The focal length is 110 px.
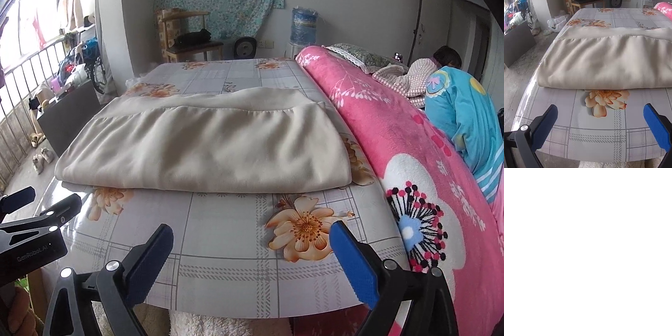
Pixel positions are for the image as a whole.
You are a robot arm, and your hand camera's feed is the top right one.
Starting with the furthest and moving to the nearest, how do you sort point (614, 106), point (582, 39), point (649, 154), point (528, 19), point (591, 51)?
1. point (528, 19)
2. point (582, 39)
3. point (591, 51)
4. point (614, 106)
5. point (649, 154)

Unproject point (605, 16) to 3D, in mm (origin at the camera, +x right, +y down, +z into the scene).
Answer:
(83, -355, 487)

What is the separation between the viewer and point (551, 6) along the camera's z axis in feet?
4.491

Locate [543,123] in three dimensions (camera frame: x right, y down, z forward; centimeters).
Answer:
(-3.9, 3.4, 8.5)

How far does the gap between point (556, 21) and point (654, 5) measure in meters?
1.659

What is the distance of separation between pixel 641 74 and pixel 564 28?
16.44 inches

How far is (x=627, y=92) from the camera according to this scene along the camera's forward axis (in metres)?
0.213

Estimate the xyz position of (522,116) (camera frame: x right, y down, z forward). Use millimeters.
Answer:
(-155, 79, 215)

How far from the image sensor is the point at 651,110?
3.50 inches

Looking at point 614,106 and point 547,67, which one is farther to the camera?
point 547,67

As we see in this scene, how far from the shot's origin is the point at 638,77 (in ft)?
0.636

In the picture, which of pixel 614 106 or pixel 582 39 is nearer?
pixel 614 106

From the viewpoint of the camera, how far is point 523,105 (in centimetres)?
23.4

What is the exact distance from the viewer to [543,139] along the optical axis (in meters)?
0.080

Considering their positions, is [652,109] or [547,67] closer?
[652,109]

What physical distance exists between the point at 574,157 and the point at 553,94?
0.142m

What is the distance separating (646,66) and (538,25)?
1.965 meters

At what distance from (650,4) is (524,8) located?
2.199 m

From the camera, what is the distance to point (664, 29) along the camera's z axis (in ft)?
0.902

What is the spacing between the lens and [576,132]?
183mm

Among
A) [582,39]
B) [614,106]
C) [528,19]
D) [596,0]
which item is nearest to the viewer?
[614,106]

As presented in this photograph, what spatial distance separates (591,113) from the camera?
20.0 centimetres

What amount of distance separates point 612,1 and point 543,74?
1.764m
